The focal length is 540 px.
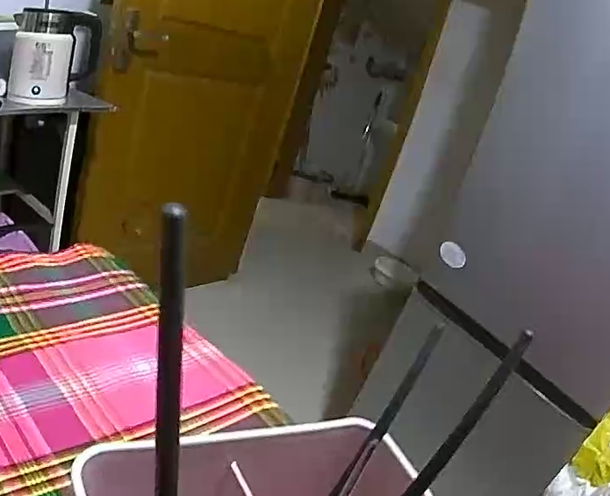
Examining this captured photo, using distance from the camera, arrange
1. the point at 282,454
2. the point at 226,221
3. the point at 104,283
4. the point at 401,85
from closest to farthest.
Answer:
1. the point at 282,454
2. the point at 104,283
3. the point at 226,221
4. the point at 401,85

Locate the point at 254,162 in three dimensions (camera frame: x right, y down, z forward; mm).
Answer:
(-175, -320, 2018)

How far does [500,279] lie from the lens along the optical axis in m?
1.029

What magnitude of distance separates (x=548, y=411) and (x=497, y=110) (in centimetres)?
57.8

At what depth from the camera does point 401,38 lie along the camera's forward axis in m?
3.433

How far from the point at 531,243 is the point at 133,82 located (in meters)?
1.071

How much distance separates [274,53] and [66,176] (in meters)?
0.892

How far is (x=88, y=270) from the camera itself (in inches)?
21.70

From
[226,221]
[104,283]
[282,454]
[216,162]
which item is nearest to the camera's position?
[282,454]

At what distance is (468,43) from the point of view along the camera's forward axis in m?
2.619

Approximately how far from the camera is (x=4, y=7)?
4.329ft

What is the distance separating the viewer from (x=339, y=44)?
3.479 metres

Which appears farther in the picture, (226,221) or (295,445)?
(226,221)

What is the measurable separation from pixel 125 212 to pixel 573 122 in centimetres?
126.4

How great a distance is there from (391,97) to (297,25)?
227.7cm

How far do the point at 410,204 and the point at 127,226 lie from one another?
176.6 centimetres

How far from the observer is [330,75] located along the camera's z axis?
11.631 ft

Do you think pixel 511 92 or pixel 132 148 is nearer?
pixel 511 92

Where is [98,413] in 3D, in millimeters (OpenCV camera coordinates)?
(-151, 120, 363)

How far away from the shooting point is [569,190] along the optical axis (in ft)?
3.066

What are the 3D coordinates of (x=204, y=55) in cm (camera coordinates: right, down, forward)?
(-27.0, -59.7, 157.2)

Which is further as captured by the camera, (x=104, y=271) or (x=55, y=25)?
(x=55, y=25)

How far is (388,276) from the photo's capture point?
2822 mm
